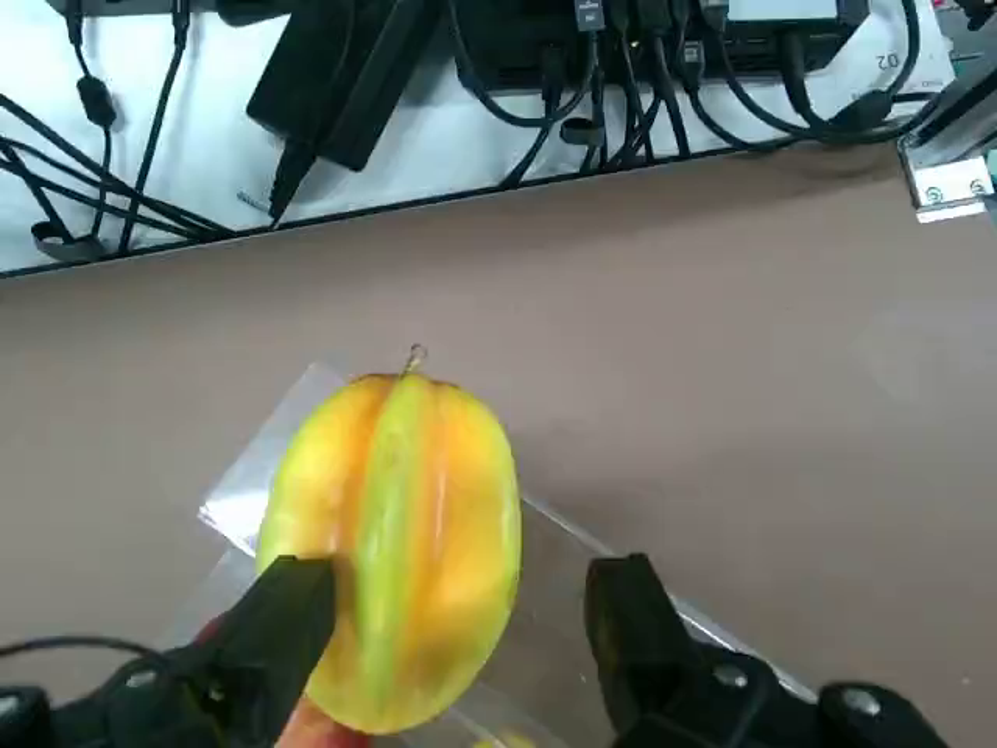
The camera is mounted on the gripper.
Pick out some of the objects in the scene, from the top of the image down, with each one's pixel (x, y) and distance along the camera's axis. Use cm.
black power adapter: [334, 80], 36.2 cm
clear plastic bag: [539, 688], 35.1 cm

